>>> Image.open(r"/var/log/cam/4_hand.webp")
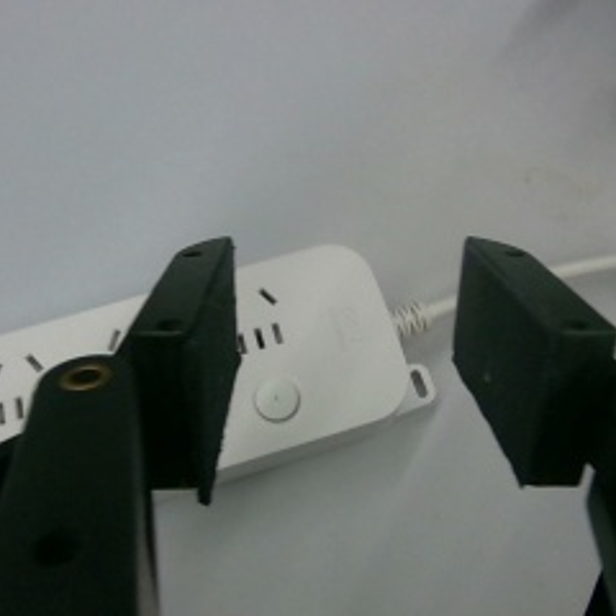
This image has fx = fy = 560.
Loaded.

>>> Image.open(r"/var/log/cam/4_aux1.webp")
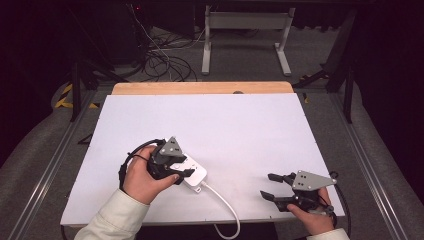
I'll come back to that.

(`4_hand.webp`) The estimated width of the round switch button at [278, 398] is 0.015 m.
